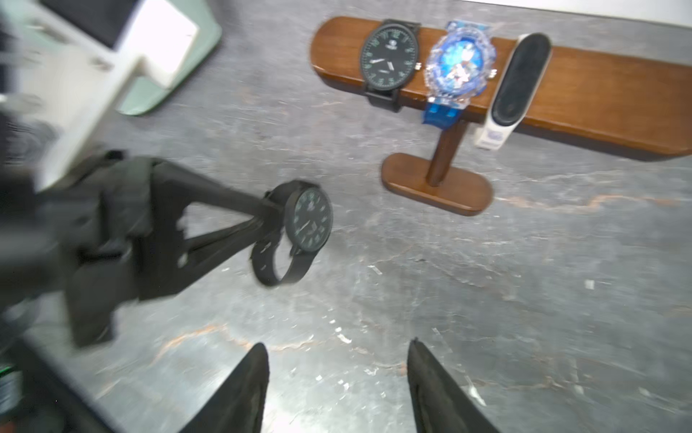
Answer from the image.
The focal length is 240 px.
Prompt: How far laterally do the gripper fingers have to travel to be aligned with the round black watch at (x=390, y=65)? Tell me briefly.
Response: Roughly 0.034 m right.

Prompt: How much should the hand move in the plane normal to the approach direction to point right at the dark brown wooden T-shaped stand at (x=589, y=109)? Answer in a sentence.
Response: The gripper should go 0.139 m right and 0.077 m up.

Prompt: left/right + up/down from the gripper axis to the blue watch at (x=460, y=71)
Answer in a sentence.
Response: Aligning the claw with the blue watch at (x=460, y=71) in the gripper's own frame takes 0.071 m right and 0.095 m up.

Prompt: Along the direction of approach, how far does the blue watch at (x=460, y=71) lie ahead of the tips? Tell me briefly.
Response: Around 0.104 m forward.

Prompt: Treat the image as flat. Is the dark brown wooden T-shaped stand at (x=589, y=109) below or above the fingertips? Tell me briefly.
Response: The dark brown wooden T-shaped stand at (x=589, y=109) appears above the fingertips in the image.

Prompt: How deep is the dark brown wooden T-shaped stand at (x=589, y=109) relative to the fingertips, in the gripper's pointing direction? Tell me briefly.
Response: About 0.084 m, forward only.

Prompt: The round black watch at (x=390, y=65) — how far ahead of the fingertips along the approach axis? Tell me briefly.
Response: About 0.129 m, forward only.

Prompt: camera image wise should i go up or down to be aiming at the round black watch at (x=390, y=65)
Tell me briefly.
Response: Up, toward the round black watch at (x=390, y=65).

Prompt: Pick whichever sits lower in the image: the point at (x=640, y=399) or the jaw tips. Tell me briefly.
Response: The point at (x=640, y=399) is lower in the image.

